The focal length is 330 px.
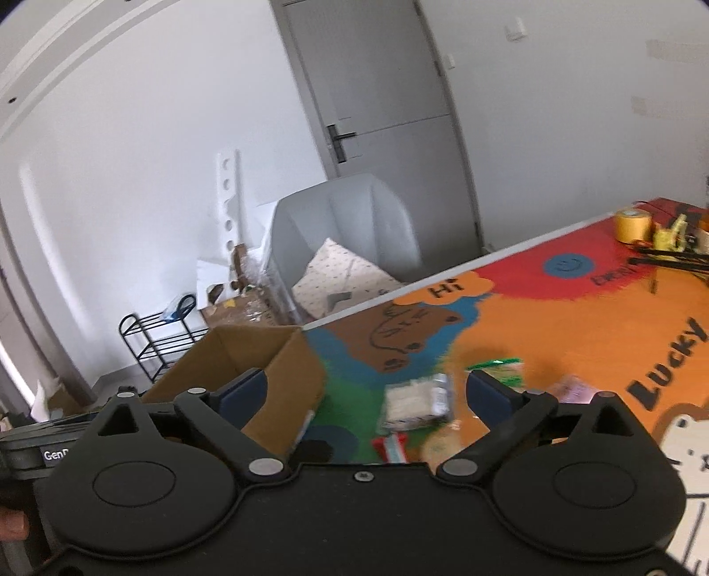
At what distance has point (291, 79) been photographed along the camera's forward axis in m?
1.550

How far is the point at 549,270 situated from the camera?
0.482 meters

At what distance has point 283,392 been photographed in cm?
30.7

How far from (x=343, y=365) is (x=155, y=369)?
7.218 feet

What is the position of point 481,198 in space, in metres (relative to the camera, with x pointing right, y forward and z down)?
(0.726, 1.904, -0.583)

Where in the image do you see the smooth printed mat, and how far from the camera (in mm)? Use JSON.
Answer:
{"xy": [554, 328], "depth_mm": 365}

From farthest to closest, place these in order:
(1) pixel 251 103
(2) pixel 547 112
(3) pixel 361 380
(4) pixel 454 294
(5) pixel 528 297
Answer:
(1) pixel 251 103 → (2) pixel 547 112 → (4) pixel 454 294 → (5) pixel 528 297 → (3) pixel 361 380

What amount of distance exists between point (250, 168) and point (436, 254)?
1.266 m

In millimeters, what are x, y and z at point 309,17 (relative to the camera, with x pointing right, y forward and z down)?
(-311, 1401, -1584)

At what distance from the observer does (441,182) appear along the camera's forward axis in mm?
1920

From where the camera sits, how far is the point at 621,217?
1.514 feet

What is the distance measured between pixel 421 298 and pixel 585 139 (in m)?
0.940

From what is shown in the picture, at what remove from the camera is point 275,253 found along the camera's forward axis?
102.5 centimetres

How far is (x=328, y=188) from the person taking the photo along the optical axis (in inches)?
43.73

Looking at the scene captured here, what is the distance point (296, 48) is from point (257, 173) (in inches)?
30.46

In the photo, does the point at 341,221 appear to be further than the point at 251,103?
No

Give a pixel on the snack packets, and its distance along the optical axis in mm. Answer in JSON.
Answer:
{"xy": [414, 401], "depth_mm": 311}

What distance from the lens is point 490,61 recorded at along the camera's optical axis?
117.4 cm

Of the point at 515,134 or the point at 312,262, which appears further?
the point at 515,134
